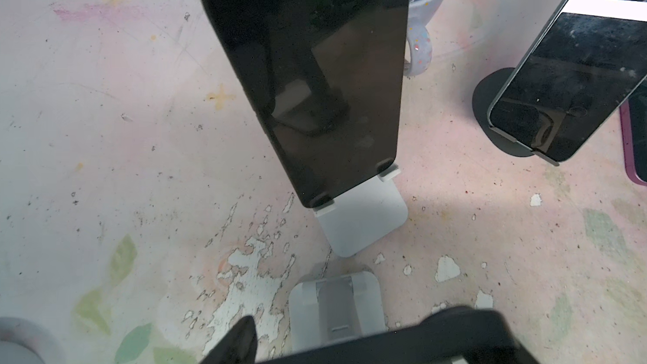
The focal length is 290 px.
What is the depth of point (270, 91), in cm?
11.3
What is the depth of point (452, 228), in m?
0.242
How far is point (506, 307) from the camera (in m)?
0.229
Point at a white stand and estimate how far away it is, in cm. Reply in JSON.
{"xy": [368, 210], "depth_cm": 22.8}
